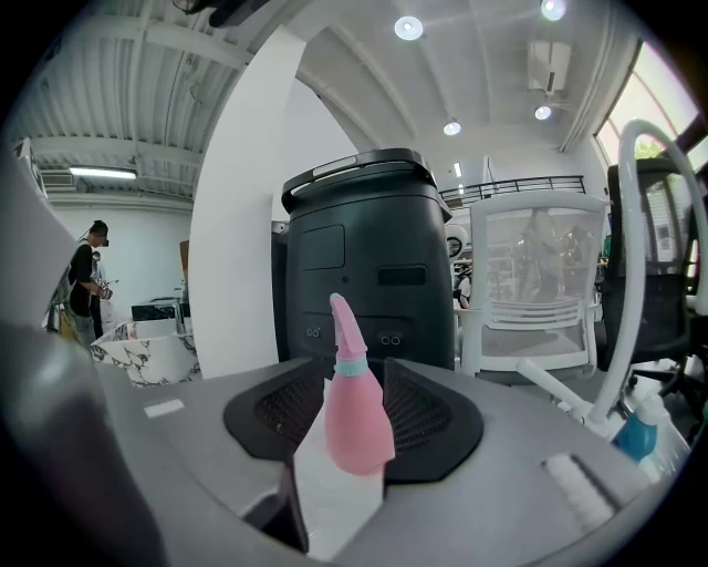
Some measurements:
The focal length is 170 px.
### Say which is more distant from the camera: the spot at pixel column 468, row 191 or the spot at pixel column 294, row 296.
spot at pixel column 468, row 191

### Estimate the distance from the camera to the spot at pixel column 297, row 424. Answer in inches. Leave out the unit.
2.6

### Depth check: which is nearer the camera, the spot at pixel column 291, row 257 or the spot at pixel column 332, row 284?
spot at pixel column 332, row 284

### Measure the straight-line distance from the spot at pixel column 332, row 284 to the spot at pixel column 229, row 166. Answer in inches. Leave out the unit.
18.6

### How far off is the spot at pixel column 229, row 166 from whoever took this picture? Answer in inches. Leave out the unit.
14.5

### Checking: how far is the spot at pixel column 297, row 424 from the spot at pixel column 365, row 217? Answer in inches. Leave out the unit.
17.1

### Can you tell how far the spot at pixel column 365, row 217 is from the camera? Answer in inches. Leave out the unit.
16.8

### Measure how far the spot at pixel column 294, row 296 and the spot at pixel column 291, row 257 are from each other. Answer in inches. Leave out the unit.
5.1

